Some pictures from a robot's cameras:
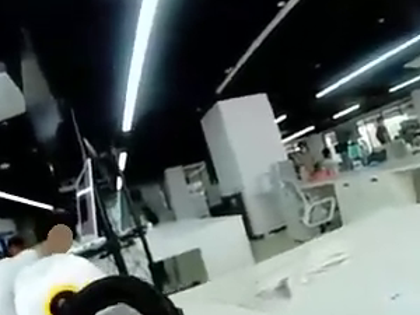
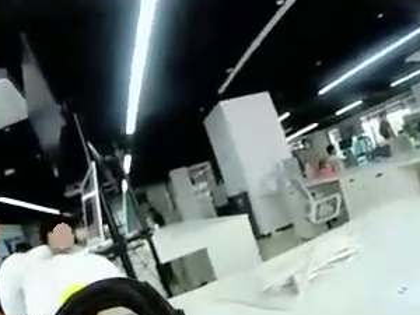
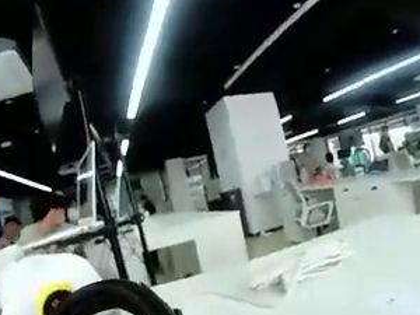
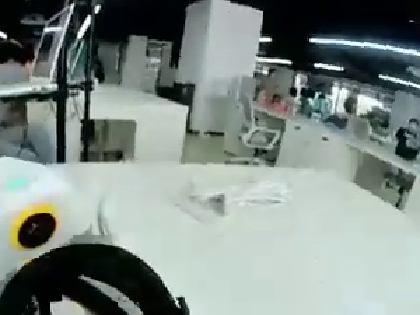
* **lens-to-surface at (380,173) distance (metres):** 2.57
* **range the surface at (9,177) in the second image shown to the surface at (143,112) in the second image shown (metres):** 2.62
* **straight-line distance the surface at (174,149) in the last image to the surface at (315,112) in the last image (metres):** 2.65
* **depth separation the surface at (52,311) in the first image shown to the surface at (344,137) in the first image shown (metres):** 4.76
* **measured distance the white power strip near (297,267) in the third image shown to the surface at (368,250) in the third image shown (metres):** 0.24
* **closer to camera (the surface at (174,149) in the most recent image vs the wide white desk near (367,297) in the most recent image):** wide white desk near (367,297) in the most recent image
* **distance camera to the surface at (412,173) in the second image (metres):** 2.12
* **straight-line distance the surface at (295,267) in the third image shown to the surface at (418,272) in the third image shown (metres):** 0.23
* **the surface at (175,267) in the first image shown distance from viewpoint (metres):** 2.00
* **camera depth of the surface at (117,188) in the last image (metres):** 0.56
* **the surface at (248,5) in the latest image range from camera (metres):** 4.48
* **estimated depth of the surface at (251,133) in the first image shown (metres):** 4.70
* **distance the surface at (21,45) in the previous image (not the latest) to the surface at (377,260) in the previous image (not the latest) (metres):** 2.88
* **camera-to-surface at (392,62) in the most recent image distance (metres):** 4.45
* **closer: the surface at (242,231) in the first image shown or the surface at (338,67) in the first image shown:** surface at (242,231) in the first image shown
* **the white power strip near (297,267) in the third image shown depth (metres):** 0.49
